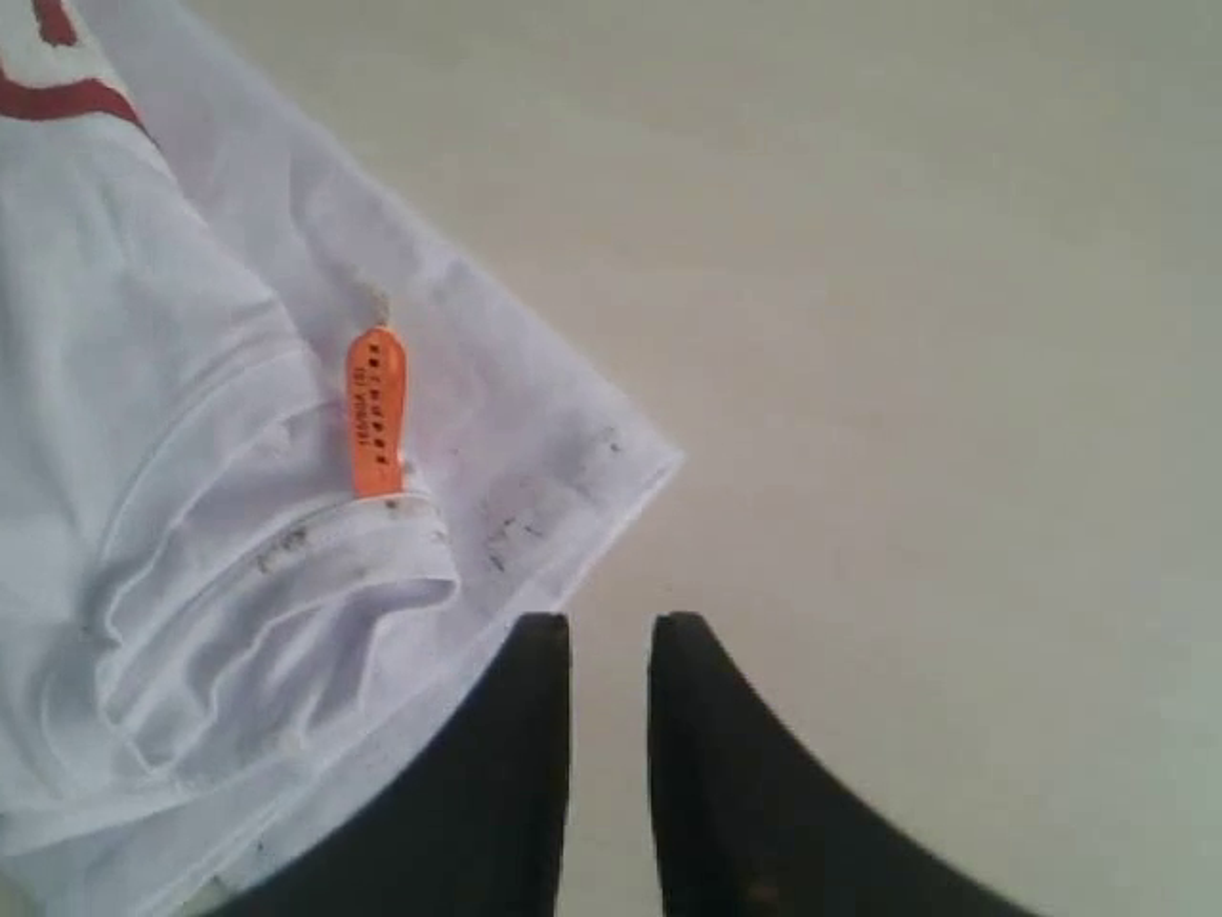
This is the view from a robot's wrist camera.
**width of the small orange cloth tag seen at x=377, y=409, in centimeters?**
1.7 cm.

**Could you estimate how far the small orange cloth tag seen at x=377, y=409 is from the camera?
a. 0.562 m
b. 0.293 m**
b

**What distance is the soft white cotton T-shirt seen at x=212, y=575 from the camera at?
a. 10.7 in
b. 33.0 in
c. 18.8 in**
a

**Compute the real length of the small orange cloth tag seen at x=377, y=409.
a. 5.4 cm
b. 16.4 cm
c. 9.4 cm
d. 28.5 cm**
a

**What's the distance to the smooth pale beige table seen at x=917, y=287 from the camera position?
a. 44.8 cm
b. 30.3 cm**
b

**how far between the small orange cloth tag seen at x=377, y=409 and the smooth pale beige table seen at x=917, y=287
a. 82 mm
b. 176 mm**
b

